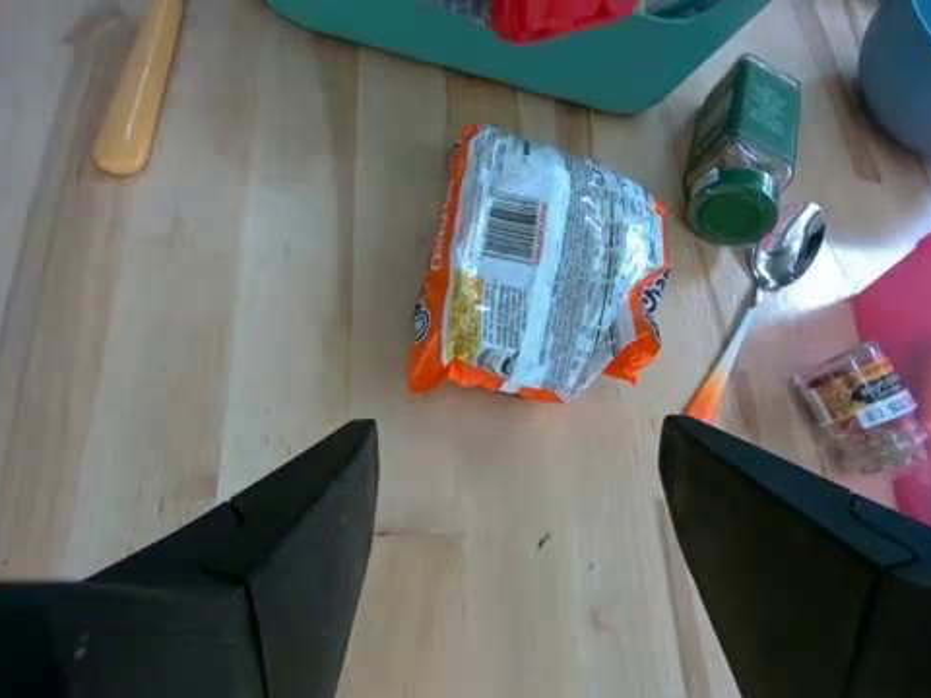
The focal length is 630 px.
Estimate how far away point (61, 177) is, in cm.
24.8
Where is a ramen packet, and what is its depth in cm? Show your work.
Pixel: (547, 272)
Opposite edges: (430, 256), (663, 282)
Span in the image = sqrt((663 - 430)^2 + (282 - 256)^2) = 234 px
Physical span: about 10.5 cm
Distance = focal length * physical span / span in the image = 630 * 10.5 / 234 = 28.3 cm
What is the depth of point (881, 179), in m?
0.423
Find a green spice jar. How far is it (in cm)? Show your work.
Pixel: (741, 156)
Opposite edges: (692, 140), (795, 161)
Span in the image = sqrt((795 - 692)^2 + (161 - 140)^2) = 105 px
Physical span: about 5.7 cm
Distance = focal length * physical span / span in the image = 630 * 5.7 / 105 = 34.2 cm
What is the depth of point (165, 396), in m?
0.229
